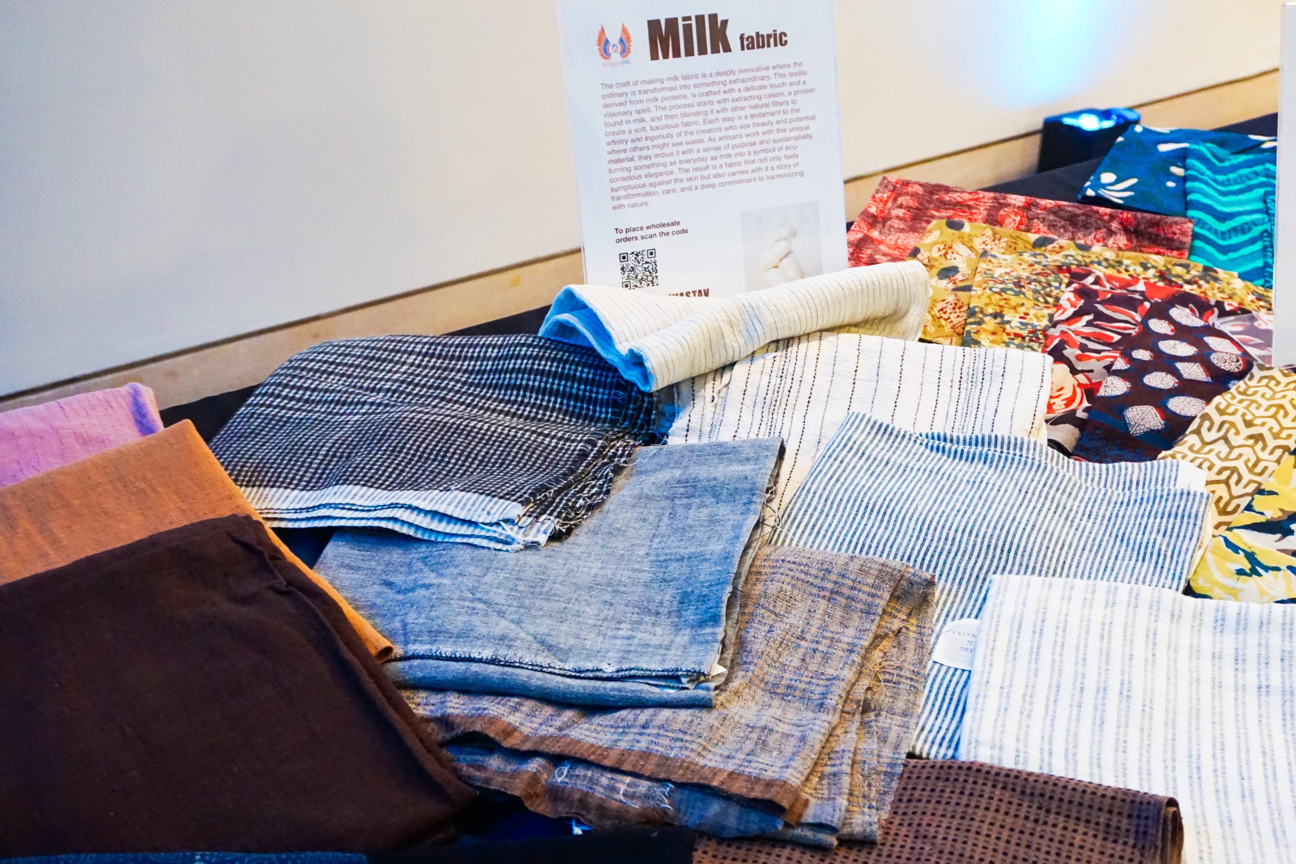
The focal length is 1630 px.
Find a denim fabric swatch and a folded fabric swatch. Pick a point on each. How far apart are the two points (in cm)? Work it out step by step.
Denim fabric swatch: pixel (576, 589), depth ~ 103.0 cm
Folded fabric swatch: pixel (758, 726), depth ~ 93.7 cm
Difference across the image ~ 13.8 cm
Depth difference = 103.0 - 93.7 = 9.3 cm
Straight-line distance = sqrt(difference across the image**2 + depth difference**2) = sqrt(13.8**2 + 9.3**2) = 16.6 cm
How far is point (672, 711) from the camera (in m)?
0.951
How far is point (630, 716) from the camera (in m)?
0.952
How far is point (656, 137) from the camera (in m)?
1.245
